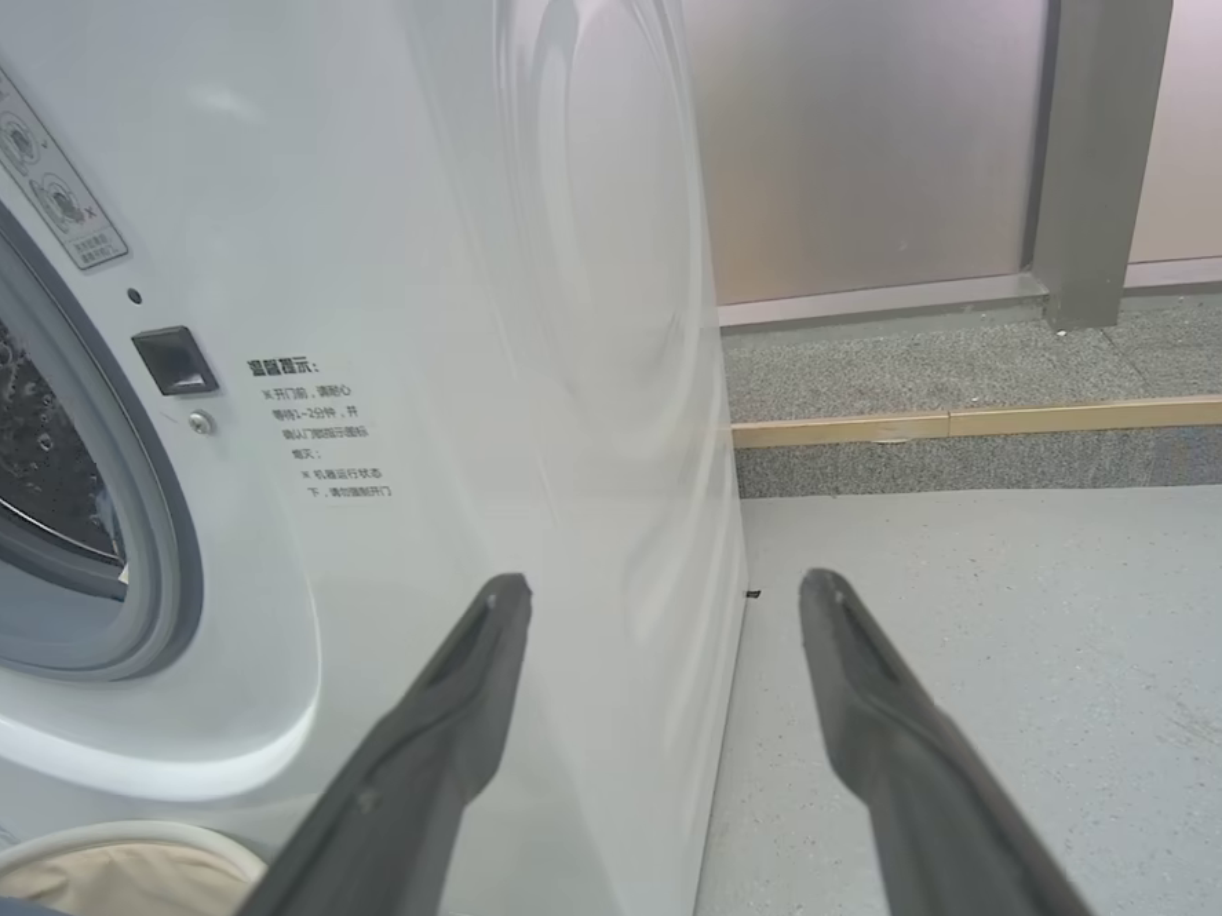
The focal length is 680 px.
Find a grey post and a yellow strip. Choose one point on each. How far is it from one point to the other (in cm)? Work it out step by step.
Grey post: at (1091, 153), depth ~ 85.8 cm
Yellow strip: at (1138, 412), depth ~ 78.8 cm
Offset across the image ~ 34.5 cm
Depth offset = 85.8 - 78.8 = 7.0 cm
Straight-line distance = sqrt(offset across the image**2 + depth offset**2) = sqrt(34.5**2 + 7.0**2) = 35.2 cm
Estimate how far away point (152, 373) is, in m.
0.223
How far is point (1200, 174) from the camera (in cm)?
90.9
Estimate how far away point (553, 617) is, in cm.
26.5
